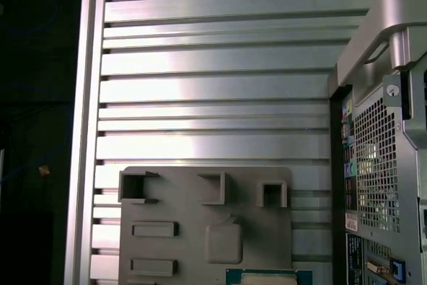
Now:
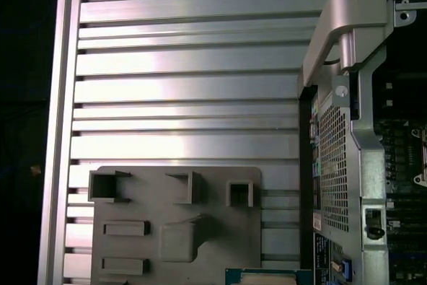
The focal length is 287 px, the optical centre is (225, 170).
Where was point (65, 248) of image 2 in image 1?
[91, 249]
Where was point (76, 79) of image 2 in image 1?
[101, 79]
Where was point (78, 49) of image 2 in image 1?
[103, 48]
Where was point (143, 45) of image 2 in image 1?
[169, 45]
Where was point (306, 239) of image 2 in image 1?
[339, 240]
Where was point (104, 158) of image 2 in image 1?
[130, 158]
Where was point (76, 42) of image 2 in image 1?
[101, 42]
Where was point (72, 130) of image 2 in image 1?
[97, 130]
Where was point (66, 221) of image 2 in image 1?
[92, 222]
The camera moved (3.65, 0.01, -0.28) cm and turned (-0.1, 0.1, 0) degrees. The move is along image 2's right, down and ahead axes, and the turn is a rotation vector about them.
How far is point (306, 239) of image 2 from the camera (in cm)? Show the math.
Same point in image 1: (339, 240)
Lens distortion: small
Corrected for the turn = (339, 240) rotated by (0.1, -0.1, 0) degrees = (338, 239)
Shift in x = 338 - 306 = 32 px
Pixels from centre = 338 - 225 = 113 px
Depth = (focal length * move right - pixels from centre * move ahead) / shift = (287 * 3.65 - 113 * (-0.28)) / 32 = (1047.55 - (-31.64)) / 32 = 1079.19 / 32 = 33.7 cm
